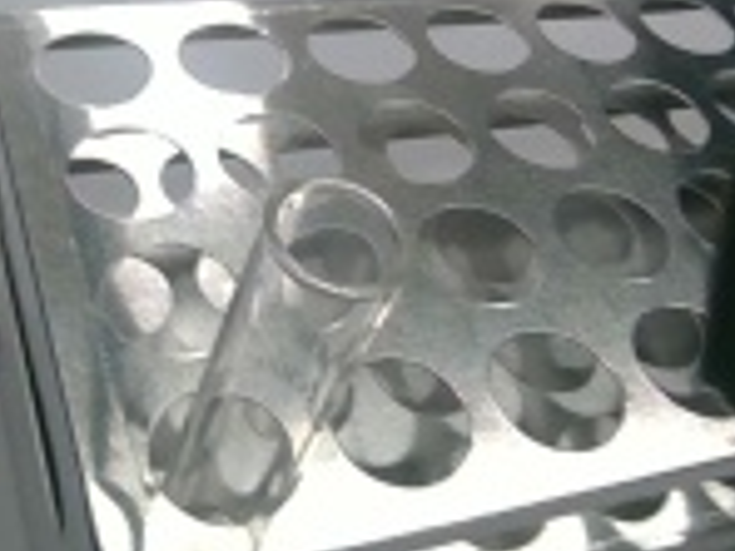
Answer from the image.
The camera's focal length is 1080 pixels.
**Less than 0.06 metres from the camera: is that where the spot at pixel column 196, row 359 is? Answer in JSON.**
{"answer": false}

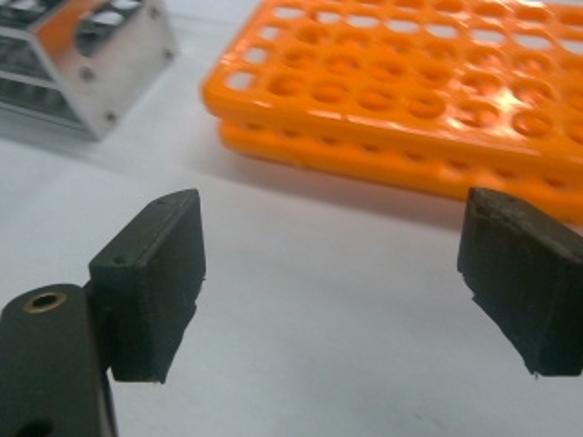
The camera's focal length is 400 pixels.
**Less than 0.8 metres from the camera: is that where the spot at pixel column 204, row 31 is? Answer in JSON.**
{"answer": true}

